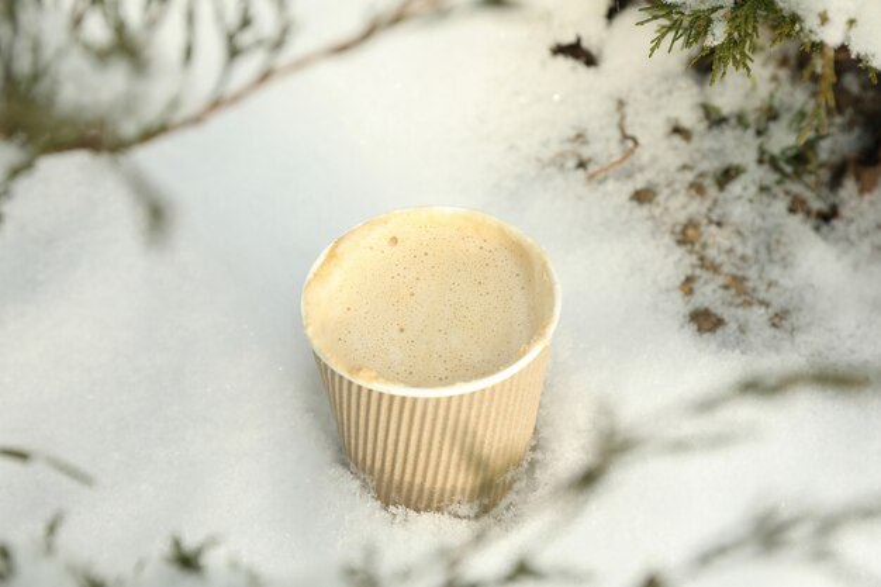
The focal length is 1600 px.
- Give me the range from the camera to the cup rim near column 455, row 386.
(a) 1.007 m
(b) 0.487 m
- b
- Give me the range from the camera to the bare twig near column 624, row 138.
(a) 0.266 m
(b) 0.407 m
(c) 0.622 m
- c
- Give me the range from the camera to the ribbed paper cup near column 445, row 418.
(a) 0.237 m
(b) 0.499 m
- b
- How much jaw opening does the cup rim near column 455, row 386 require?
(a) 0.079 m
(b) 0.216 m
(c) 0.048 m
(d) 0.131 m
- a
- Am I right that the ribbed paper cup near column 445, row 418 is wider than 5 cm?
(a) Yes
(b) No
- a
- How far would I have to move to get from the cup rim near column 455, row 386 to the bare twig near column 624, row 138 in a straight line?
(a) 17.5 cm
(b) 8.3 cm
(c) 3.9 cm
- a
